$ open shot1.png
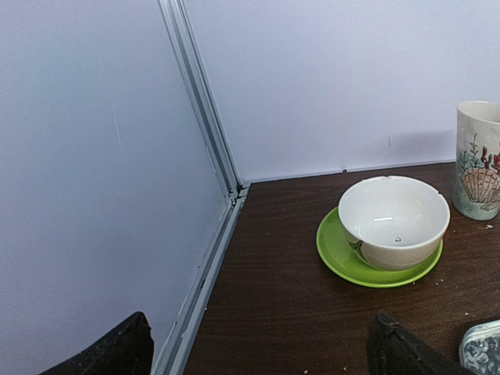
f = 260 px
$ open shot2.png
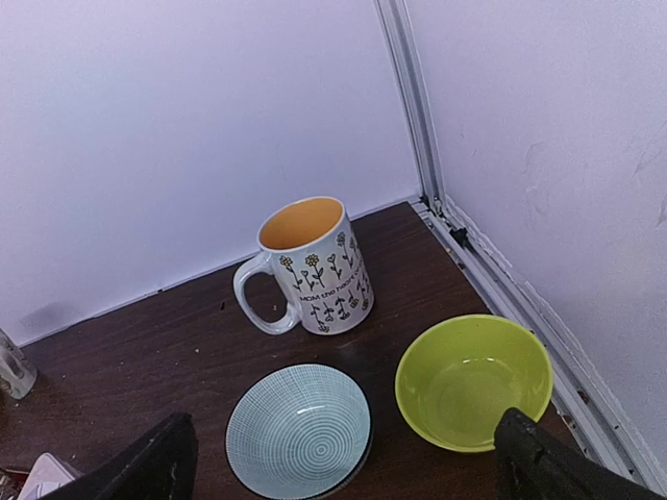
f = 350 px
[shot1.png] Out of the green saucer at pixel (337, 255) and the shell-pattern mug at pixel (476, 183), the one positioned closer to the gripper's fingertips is the green saucer.
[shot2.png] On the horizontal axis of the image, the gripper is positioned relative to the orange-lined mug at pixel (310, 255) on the right.
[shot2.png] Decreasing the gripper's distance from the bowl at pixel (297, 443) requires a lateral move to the left.
